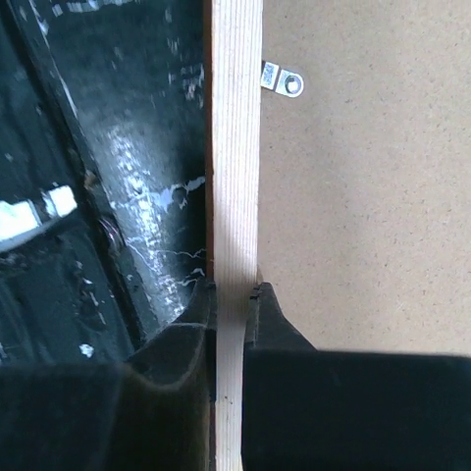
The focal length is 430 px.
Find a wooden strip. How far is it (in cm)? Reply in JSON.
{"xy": [227, 213], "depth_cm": 13.8}
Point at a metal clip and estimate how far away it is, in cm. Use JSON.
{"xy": [282, 80], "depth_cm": 16.7}
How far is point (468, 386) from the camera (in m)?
0.032
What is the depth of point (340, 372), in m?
0.033
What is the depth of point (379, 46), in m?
0.169
